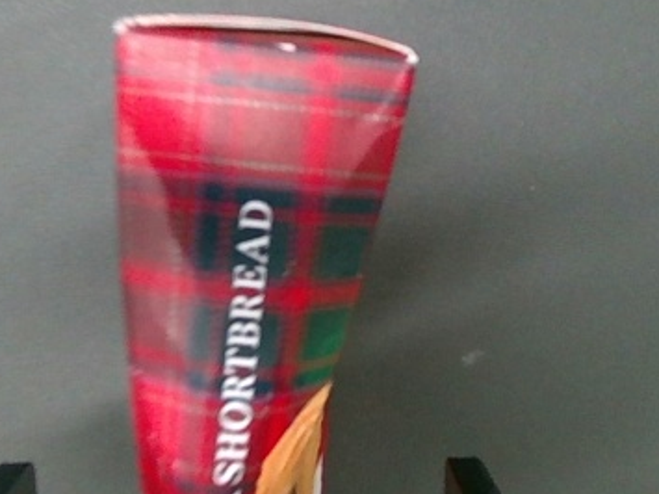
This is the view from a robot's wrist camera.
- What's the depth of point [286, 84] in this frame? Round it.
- Around 10 centimeters
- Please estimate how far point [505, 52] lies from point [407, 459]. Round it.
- Around 13 centimeters
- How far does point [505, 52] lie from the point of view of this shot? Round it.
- Around 21 centimeters
